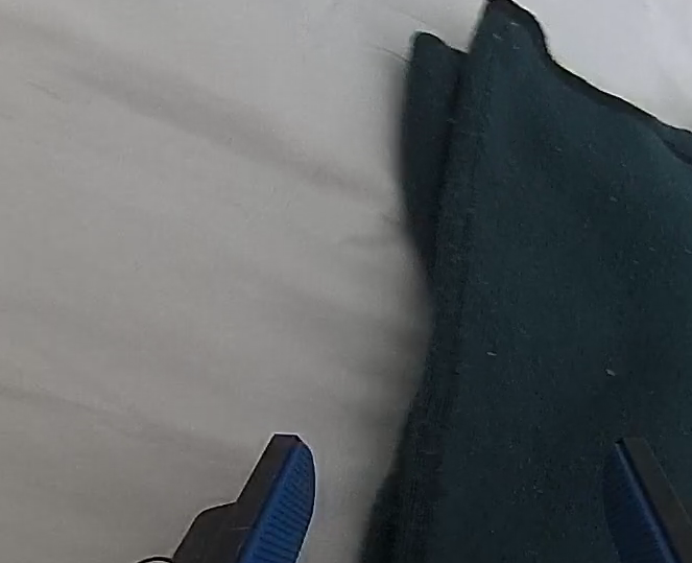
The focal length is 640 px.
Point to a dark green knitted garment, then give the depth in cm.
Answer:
[686, 365], 19.2 cm

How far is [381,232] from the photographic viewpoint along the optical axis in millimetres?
194

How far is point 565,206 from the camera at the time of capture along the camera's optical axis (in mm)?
213

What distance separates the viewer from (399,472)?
154 millimetres

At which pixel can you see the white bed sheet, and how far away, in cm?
(5,135), 16.2 cm

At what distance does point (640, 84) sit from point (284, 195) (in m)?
0.25

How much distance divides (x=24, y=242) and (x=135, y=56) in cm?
7.8

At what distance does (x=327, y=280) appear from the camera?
17.7 cm

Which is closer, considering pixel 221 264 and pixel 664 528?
pixel 664 528

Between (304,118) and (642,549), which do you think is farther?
(304,118)

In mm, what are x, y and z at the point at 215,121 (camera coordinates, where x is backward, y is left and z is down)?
(-193, 41, -48)

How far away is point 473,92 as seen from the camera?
23.0 cm

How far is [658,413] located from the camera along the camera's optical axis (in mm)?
180

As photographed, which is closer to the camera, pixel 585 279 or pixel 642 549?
pixel 642 549

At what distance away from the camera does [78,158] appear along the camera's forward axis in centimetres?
16.7

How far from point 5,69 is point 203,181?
7.6cm

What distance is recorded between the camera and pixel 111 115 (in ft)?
0.59

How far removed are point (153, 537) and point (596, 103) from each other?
0.790 feet

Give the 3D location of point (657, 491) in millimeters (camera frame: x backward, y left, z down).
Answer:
(-90, -48, 33)
